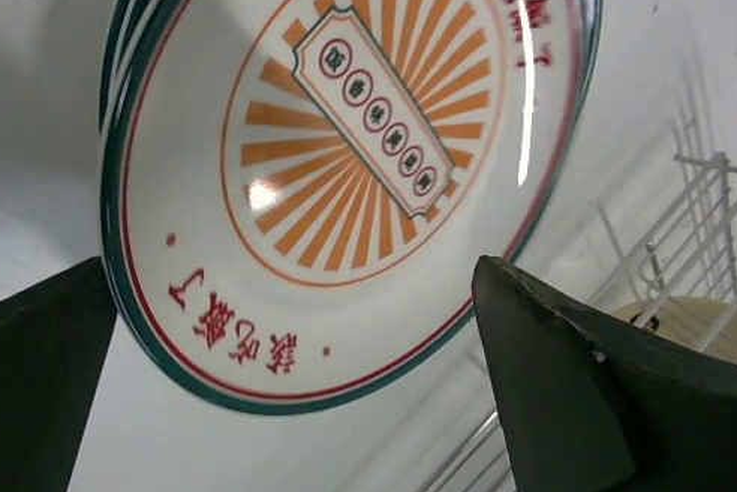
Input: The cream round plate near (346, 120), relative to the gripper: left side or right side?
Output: Right, judging by the image.
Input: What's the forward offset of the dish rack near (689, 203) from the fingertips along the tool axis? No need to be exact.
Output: Approximately 15 centimetres.
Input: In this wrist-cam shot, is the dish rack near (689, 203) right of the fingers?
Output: yes
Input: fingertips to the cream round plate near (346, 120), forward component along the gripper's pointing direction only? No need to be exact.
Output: 4 centimetres more.
